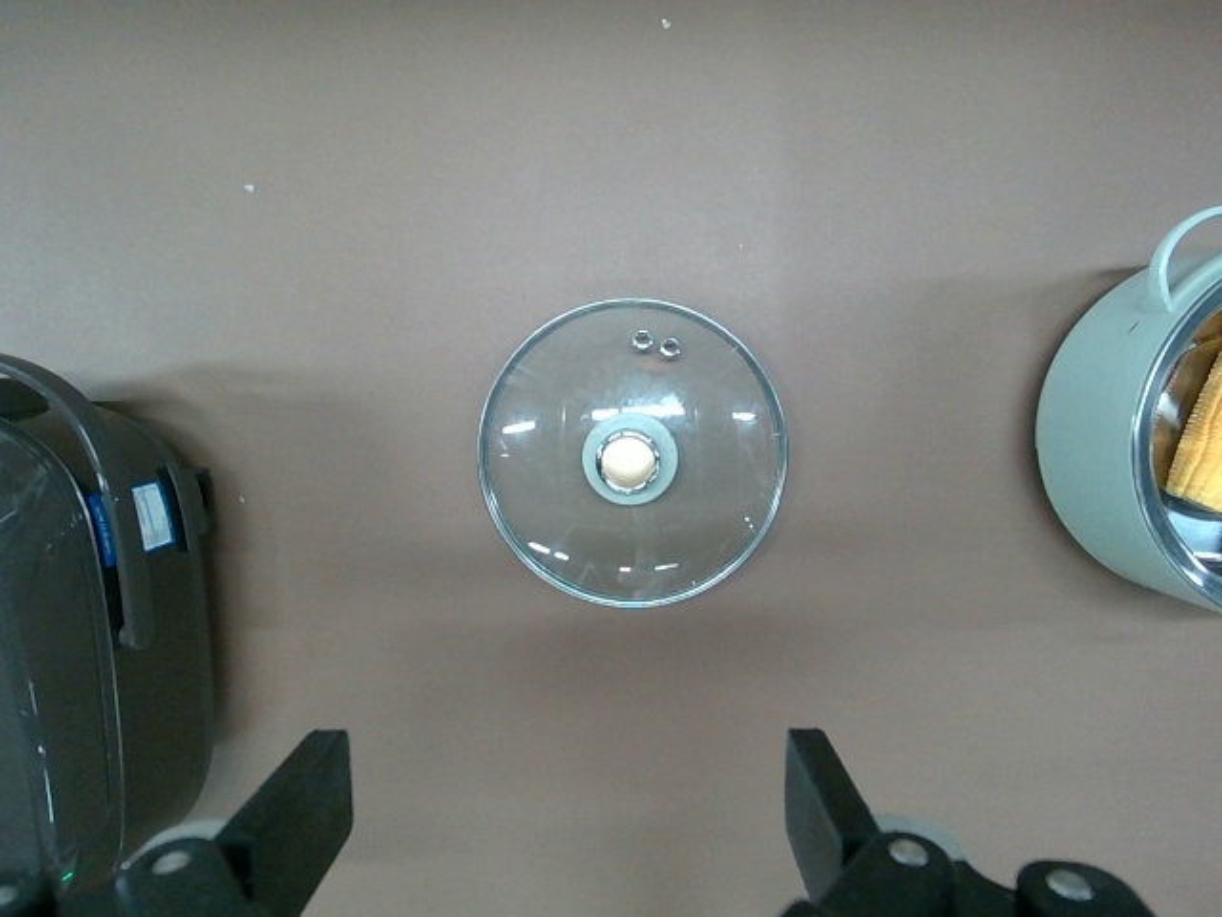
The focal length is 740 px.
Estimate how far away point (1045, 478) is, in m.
0.538
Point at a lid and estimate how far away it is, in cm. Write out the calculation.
Pixel: (634, 425)
Opposite edges: (632, 300), (632, 606)
Span in pixels = 606 - 300 = 306 px
Physical span ≈ 23.6 cm
Depth = focal length · physical span / span in pixels = 740 · 23.6 / 306 = 57.1 cm
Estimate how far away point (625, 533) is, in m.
0.580
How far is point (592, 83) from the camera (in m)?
0.545
